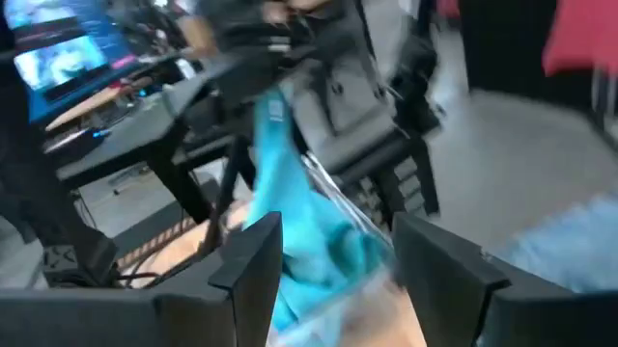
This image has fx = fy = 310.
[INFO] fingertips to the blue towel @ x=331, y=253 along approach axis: 5.7 in.
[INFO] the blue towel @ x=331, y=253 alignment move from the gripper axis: Right by 0.3 in; down by 4.2 in.
